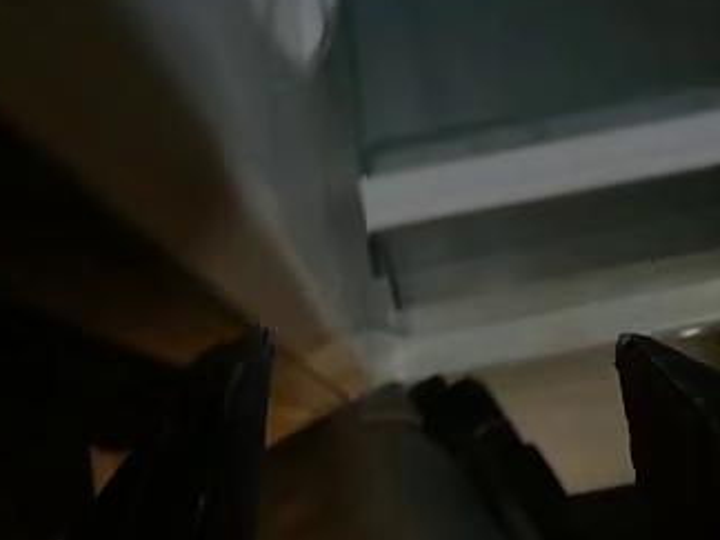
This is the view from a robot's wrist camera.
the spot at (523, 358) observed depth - 42.6 centimeters.
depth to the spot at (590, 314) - 42.2 centimeters.
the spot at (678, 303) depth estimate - 41.8 centimeters.
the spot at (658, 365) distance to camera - 10.0 centimeters.
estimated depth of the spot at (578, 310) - 42.2 centimeters.
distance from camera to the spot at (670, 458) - 9.5 centimeters.
